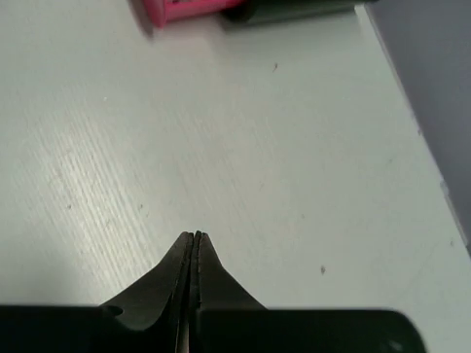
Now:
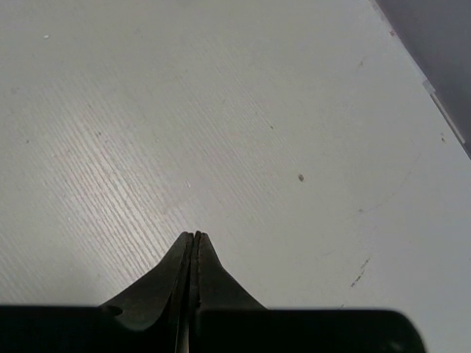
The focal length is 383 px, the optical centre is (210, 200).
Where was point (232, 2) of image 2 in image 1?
[282, 86]
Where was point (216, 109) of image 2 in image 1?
[255, 192]
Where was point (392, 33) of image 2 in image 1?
[419, 133]
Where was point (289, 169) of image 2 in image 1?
[313, 259]
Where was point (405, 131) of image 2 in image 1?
[419, 230]
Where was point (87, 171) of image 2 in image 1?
[125, 244]
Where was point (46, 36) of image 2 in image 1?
[104, 99]
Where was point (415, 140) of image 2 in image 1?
[426, 240]
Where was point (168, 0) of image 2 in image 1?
[225, 77]
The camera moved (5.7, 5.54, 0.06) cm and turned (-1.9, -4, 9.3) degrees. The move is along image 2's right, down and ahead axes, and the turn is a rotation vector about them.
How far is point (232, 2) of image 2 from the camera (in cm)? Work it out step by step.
Match in image 1: (282, 86)
Lens distortion: small
Without the rotation = (282, 86) rotated by (1.9, 4, -9.3) degrees = (290, 58)
Shift in x = 290 - 232 = 58 px
Pixels from centre = 290 - 210 = 80 px
Depth = (focal length * move right - pixels from centre * move ahead) / shift = (383 * 5.7 - 80 * 0.06) / 58 = (2183.1 - 4.8) / 58 = 2178.3 / 58 = 37.6 cm
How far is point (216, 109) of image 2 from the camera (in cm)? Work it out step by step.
Match in image 1: (255, 192)
Lens distortion: small
Without the rotation = (255, 192) rotated by (1.9, 4, -9.3) degrees = (279, 170)
Shift in x = 279 - 216 = 63 px
Pixels from centre = 279 - 210 = 69 px
Depth = (focal length * move right - pixels from centre * move ahead) / shift = (383 * 5.7 - 69 * 0.06) / 63 = (2183.1 - 4.14) / 63 = 2178.96 / 63 = 34.6 cm
